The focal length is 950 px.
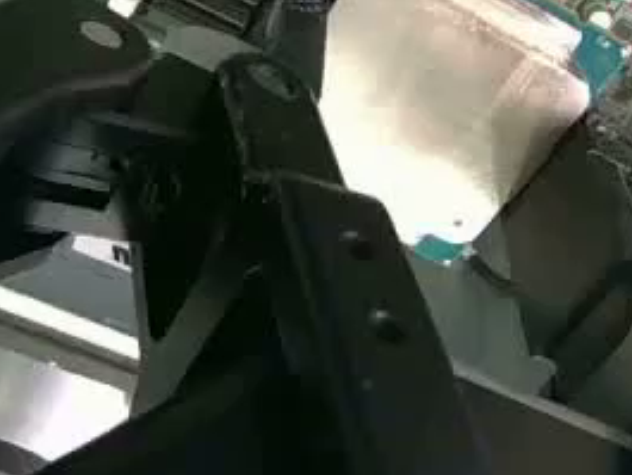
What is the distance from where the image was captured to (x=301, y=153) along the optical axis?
0.099m

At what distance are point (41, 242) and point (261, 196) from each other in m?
0.026

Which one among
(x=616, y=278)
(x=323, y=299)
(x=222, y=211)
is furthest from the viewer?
(x=616, y=278)

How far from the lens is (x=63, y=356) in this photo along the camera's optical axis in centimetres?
24.3

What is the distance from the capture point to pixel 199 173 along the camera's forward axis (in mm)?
107

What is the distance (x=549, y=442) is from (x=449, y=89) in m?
0.069

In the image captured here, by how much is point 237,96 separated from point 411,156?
51 millimetres

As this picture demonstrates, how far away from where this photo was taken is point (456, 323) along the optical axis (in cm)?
32.1

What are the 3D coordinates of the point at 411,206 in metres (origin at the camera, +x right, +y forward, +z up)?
(0.016, 0.157, 0.005)

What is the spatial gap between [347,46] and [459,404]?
7.6cm

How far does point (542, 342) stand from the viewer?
0.131 meters

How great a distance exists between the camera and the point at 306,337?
0.254 ft

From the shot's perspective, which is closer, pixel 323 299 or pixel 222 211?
pixel 323 299

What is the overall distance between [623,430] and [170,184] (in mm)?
56

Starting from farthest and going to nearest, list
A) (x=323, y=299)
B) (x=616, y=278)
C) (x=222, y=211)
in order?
(x=616, y=278)
(x=222, y=211)
(x=323, y=299)

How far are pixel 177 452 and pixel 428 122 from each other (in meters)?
0.088

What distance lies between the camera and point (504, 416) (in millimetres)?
87

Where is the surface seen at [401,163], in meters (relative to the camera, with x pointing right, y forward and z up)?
(0.014, 0.151, 0.012)

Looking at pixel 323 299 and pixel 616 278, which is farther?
pixel 616 278

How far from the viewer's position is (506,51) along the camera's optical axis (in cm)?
13.8

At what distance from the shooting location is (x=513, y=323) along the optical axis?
1.097 ft

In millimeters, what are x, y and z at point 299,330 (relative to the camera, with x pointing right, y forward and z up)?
(-1, 79, -7)

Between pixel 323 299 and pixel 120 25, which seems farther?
pixel 120 25
